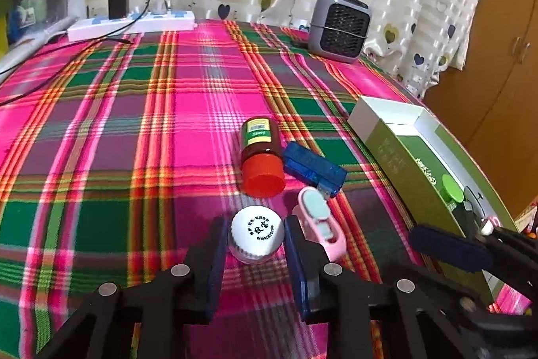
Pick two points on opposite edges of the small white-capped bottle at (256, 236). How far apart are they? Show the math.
Real span ~ 2.8 cm
Edge pixels: (255, 262), (258, 205)
Span in the image = sqrt((258 - 255)**2 + (262 - 205)**2) = 57 px
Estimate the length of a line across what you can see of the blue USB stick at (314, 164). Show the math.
Real span ~ 2.5 cm
Edge pixels: (304, 183), (320, 155)
Span in the image = sqrt((320 - 304)**2 + (183 - 155)**2) = 32 px
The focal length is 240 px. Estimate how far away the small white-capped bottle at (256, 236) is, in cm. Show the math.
Depth = focal length * real span / span in the image = 240 * 2.8 / 57 = 11.8 cm
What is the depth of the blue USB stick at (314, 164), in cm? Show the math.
Depth = focal length * real span / span in the image = 240 * 2.5 / 32 = 18.8 cm
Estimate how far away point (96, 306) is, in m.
0.054
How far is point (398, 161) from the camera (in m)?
0.194
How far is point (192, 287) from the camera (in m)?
0.072
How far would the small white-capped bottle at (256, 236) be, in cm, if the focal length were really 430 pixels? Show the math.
Depth = focal length * real span / span in the image = 430 * 2.8 / 57 = 21.1 cm
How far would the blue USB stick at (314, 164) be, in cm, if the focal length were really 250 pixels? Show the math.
Depth = focal length * real span / span in the image = 250 * 2.5 / 32 = 19.5 cm
